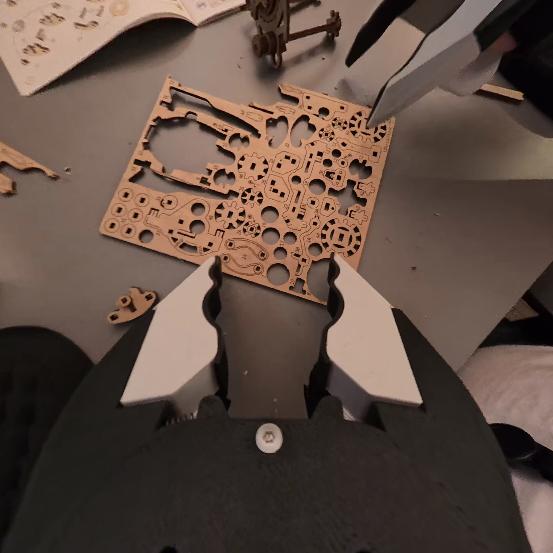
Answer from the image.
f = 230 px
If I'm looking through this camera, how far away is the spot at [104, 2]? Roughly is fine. 18 cm
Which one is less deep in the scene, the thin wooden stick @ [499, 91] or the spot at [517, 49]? The spot at [517, 49]
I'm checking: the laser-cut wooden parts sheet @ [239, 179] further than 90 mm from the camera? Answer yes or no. Yes
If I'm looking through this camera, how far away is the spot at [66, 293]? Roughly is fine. 15 cm
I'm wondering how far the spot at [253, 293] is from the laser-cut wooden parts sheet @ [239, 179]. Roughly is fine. 9 cm
